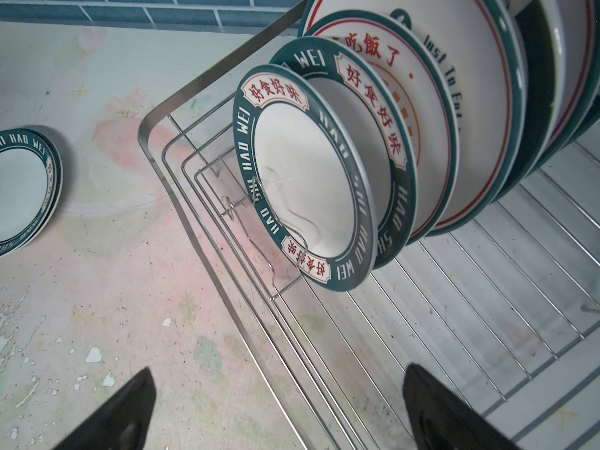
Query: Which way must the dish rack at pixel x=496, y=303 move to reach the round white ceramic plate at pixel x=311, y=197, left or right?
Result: left
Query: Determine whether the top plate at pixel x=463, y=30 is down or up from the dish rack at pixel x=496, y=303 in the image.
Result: up
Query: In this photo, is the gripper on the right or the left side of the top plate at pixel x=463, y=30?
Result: left
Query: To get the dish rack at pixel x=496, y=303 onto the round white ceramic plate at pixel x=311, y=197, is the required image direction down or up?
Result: up
